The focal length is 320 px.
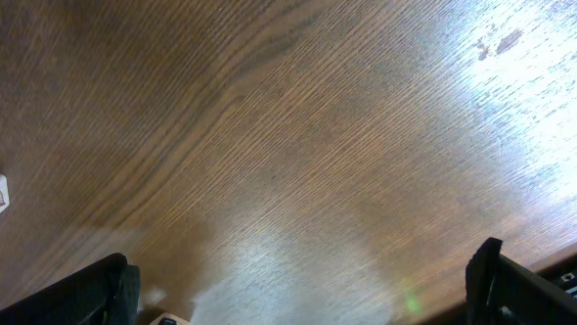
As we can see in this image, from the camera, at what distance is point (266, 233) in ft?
0.848

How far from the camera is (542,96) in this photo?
0.199 metres

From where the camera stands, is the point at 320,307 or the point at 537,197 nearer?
the point at 537,197

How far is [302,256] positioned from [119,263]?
209 millimetres

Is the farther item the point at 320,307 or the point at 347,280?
the point at 320,307

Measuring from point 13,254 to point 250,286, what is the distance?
0.203 metres

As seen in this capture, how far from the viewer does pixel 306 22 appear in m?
0.171

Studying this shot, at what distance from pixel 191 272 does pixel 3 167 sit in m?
0.160

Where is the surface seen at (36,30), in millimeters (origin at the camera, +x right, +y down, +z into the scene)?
(-138, -72, 170)

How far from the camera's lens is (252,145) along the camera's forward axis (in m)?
0.212

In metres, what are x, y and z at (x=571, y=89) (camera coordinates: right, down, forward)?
(0.177, -0.046, 0.197)

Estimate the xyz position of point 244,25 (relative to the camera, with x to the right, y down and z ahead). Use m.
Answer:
(-0.024, -0.074, 0.171)

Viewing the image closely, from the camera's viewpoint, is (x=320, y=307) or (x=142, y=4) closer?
(x=142, y=4)

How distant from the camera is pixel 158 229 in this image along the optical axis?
0.253 m

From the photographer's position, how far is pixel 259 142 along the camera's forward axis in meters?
0.211

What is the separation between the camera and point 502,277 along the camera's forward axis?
0.079 meters

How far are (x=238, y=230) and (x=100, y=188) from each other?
106mm

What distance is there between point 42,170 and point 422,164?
0.268 metres

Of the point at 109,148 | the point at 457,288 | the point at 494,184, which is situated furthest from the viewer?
the point at 457,288

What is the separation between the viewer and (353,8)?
6.60 inches

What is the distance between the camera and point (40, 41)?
0.173 metres

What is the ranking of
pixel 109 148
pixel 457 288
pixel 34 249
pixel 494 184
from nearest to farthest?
pixel 109 148
pixel 494 184
pixel 34 249
pixel 457 288

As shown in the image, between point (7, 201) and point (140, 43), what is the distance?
0.165 meters
